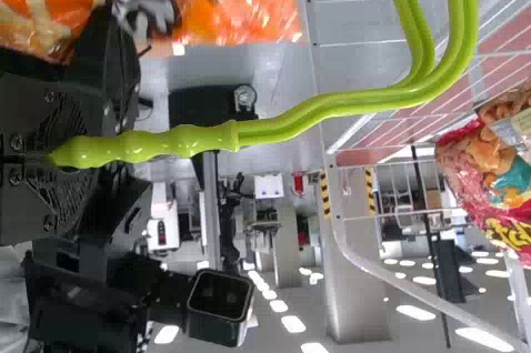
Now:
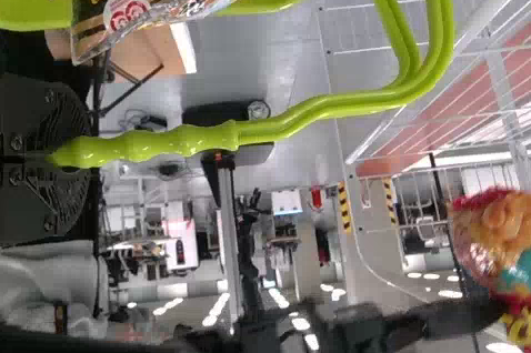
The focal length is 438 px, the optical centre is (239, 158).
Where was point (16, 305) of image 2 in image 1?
out of view
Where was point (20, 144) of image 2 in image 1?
on the gripper
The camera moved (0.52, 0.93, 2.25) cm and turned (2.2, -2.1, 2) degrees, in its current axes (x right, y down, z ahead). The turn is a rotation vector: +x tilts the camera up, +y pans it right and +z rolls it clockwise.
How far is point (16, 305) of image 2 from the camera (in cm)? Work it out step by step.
In image 1: out of view, so can't triangulate
Depth ≈ 131.8 cm
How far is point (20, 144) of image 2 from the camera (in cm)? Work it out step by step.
In image 1: it moves with the camera, so can't triangulate
Depth ≈ 17.1 cm
